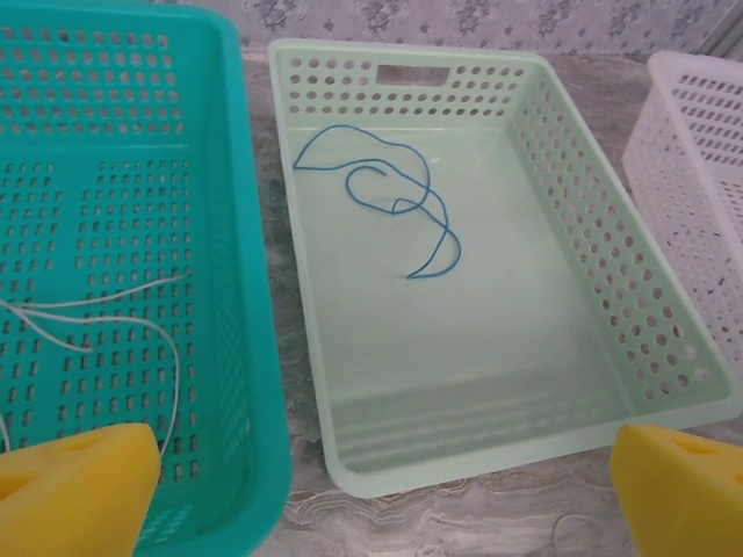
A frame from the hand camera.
Which side should I shove the white basket near (x=682, y=161) from, left or right, so it slides out of the frame across the more distant side edge? Right.
If the white basket near (x=682, y=161) were shoved to the right across the picture, would it head toward the middle or the edge? The edge.
